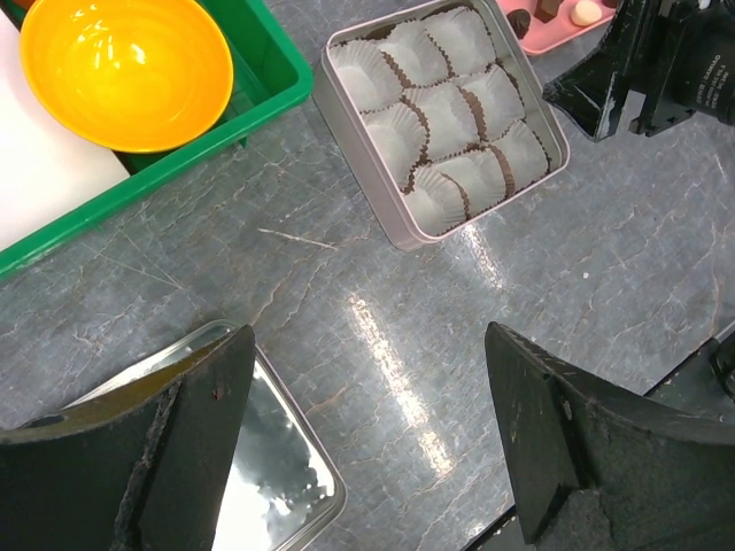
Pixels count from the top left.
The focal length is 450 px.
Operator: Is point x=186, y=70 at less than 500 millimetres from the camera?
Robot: Yes
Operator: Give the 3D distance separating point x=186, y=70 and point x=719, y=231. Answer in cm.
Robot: 62.6 centimetres
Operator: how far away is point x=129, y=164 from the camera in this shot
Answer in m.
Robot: 0.323 metres
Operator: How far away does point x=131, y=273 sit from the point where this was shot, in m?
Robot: 0.333 metres
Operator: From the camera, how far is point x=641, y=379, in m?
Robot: 0.493 metres
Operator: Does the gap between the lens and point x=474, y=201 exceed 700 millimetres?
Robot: No
